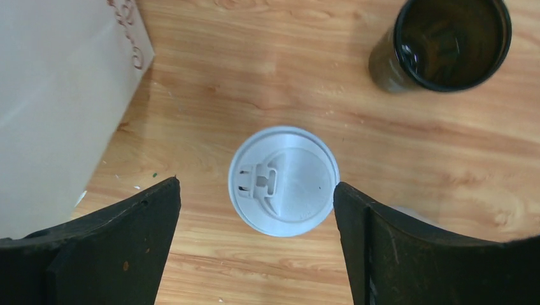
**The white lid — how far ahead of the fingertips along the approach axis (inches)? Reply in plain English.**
The axial distance from the jaws to the white lid is 1.6 inches.

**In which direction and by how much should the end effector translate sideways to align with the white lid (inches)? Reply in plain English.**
Measured sideways from the fingers, the position of the white lid is 0.7 inches to the right.

